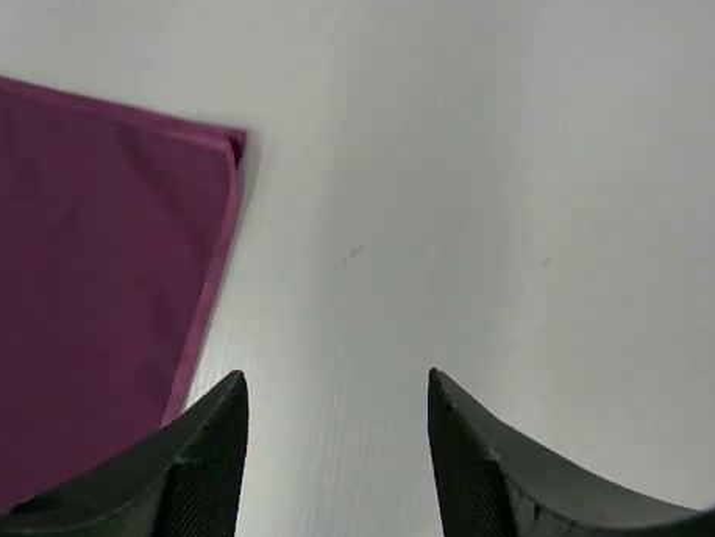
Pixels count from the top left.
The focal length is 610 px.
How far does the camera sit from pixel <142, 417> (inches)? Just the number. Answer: 13.9
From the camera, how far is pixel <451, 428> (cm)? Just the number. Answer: 11.2
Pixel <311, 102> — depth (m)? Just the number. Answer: 0.366
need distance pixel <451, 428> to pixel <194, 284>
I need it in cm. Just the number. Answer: 27.3
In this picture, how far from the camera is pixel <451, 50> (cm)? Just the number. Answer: 35.8
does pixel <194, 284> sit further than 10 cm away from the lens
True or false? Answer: True.
